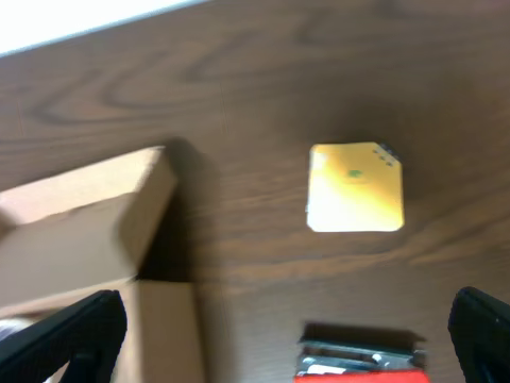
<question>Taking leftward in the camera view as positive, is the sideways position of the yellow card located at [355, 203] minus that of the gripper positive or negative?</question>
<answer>Negative</answer>
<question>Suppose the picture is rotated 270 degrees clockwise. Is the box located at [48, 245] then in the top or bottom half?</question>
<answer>Bottom</answer>
